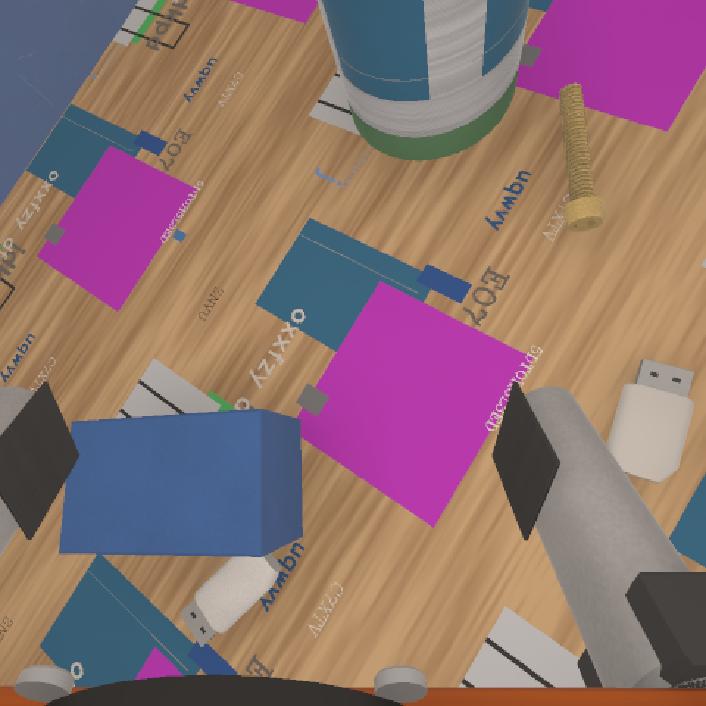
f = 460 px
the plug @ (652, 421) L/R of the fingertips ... right
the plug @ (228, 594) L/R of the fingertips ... left
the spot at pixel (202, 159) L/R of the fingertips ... left
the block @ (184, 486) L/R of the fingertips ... left
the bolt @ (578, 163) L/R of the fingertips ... right
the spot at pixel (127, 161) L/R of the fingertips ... left
